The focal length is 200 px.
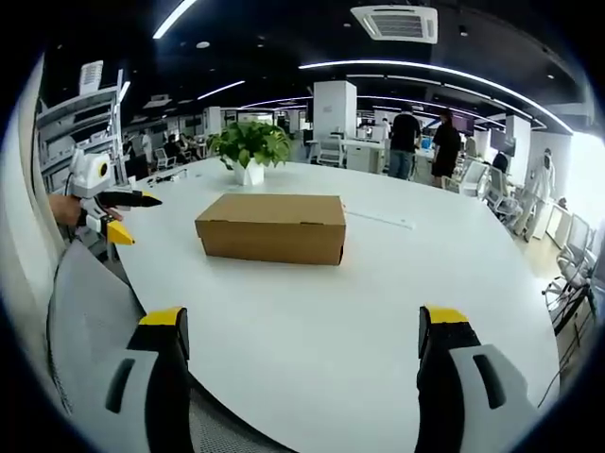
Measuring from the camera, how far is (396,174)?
2617mm

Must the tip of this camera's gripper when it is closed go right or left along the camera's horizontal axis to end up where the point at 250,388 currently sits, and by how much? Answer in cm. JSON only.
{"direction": "left", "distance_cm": 7.2}

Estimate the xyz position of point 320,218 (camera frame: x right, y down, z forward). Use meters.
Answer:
(0.033, -0.009, 0.361)

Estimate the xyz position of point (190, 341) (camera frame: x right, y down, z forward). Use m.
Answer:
(-0.162, 0.170, 0.216)

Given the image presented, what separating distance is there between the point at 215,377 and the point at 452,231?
2.204 feet

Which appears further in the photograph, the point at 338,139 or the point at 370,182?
the point at 338,139

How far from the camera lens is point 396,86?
4357 millimetres

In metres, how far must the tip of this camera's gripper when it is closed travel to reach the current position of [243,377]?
0.165

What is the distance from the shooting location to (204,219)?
36.6 cm

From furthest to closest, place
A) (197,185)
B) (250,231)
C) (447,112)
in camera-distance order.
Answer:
(447,112)
(197,185)
(250,231)

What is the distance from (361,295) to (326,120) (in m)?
5.785

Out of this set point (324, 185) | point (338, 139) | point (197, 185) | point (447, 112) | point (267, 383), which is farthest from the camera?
point (338, 139)

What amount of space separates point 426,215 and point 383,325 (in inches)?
19.32

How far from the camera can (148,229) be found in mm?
509

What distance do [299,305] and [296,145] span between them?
18.066ft

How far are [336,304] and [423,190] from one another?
0.842 metres

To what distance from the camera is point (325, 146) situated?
3335 millimetres

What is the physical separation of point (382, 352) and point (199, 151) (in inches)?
215.52

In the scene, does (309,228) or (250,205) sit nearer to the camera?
(309,228)

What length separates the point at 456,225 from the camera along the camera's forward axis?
52.7 centimetres

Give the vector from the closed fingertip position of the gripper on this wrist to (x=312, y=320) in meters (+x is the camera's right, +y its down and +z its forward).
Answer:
(0.003, 0.087, 0.140)

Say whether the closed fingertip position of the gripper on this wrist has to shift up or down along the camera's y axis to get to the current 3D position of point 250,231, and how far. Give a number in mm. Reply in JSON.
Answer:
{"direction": "up", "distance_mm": 40}

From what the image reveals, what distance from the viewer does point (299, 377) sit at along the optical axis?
0.608ft

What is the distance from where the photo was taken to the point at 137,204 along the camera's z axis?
27.9 centimetres

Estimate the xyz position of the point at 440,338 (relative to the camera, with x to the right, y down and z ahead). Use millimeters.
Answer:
(63, 53, 64)

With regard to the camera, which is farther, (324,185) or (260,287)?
(324,185)

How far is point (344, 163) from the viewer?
3.288 meters
